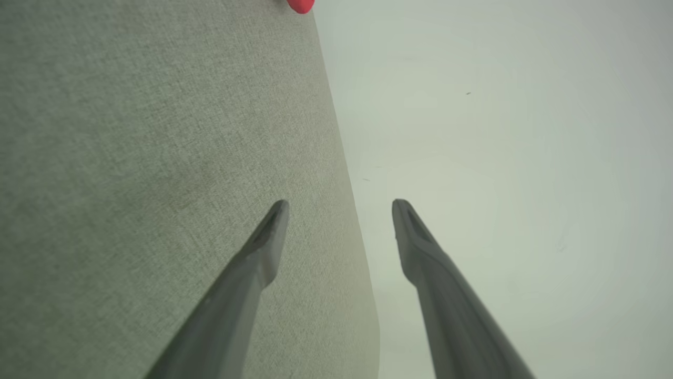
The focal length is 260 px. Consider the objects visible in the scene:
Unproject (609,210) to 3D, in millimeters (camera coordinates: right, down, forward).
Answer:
(674, 21, 603)

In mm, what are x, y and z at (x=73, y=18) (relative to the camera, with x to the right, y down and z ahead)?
(-103, -72, 91)

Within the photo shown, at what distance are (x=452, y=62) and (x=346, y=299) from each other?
0.511m

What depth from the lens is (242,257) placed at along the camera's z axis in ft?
0.257

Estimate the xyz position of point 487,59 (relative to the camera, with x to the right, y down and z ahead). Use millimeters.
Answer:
(305, -292, 509)

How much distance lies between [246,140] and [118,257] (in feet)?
0.343

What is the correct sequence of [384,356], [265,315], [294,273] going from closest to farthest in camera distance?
[265,315] → [294,273] → [384,356]

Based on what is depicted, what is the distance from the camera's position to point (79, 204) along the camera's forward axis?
0.314 ft

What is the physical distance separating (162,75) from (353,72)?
20.12 inches

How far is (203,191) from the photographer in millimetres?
148

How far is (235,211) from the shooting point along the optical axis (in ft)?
0.560

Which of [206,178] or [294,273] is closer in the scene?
[206,178]

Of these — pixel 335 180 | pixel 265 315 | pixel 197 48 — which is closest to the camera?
pixel 197 48

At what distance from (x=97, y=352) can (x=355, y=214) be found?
15.87 inches

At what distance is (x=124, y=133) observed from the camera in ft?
0.361

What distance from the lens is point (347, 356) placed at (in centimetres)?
37.0

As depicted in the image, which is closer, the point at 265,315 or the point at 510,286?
the point at 265,315

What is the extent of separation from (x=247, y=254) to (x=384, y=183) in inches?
25.30

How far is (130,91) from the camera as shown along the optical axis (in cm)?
11.2

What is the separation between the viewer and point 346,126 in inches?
24.92

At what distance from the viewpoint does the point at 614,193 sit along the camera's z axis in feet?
1.900

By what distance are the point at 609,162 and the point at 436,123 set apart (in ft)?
1.301

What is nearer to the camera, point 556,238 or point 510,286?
point 556,238
